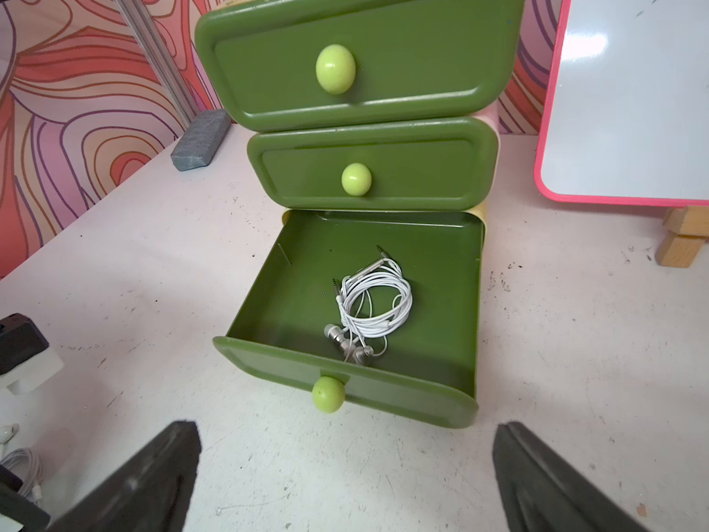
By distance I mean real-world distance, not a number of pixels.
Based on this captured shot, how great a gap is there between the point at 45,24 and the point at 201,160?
311 mm

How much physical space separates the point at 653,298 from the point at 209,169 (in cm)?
63.3

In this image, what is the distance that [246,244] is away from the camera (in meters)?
0.410

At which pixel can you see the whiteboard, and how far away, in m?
[688,109], 0.226 m

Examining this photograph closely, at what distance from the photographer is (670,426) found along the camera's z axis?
0.669ft

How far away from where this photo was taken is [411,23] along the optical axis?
0.576 feet

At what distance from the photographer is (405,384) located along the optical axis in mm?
197

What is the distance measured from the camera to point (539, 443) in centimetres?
8.1

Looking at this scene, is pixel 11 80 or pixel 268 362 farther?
pixel 11 80

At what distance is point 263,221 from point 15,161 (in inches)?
17.99

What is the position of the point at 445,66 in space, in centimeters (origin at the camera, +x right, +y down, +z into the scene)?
(5.5, -11.3, 18.7)

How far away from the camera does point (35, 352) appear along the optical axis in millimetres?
232

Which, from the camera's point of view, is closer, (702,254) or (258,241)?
(702,254)

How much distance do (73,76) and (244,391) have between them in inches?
25.61

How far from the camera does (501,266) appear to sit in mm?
305

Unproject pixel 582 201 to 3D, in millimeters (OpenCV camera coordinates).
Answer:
(199, -52, 270)

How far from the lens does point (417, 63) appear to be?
18.9cm

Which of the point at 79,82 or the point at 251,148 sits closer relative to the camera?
the point at 251,148
